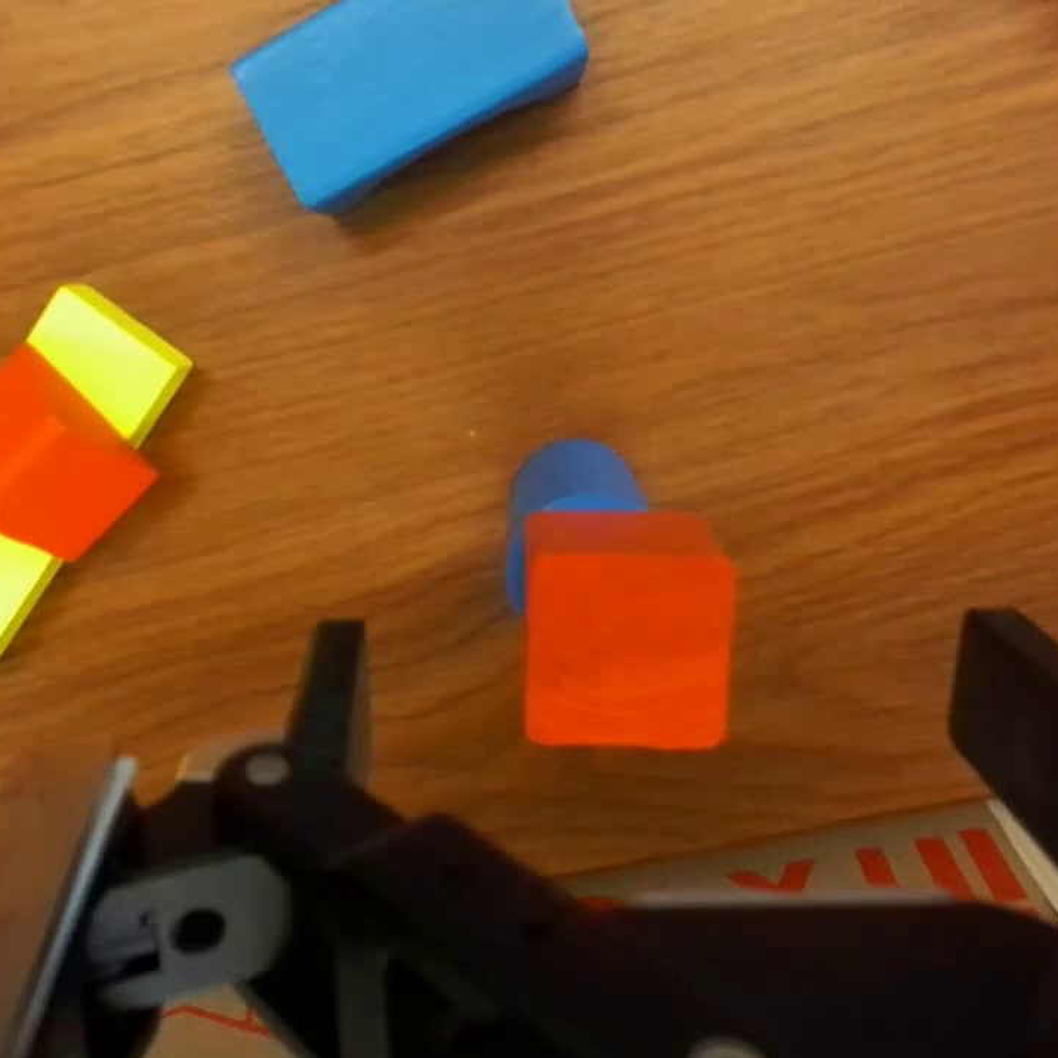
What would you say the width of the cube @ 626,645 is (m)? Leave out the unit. 0.027
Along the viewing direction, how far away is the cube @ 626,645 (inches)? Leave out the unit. 5.5
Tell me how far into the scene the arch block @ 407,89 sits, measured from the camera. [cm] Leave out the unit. 19.0
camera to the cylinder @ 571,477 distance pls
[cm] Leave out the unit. 19.5
